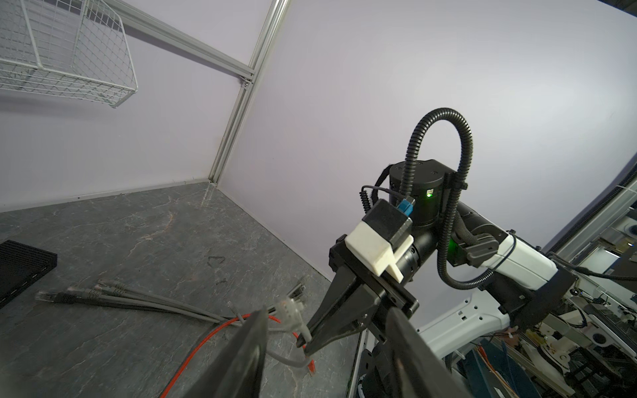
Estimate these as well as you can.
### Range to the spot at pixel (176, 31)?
about 0.500 m

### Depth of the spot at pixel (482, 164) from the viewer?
about 0.611 m

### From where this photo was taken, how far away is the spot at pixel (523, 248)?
about 0.351 m

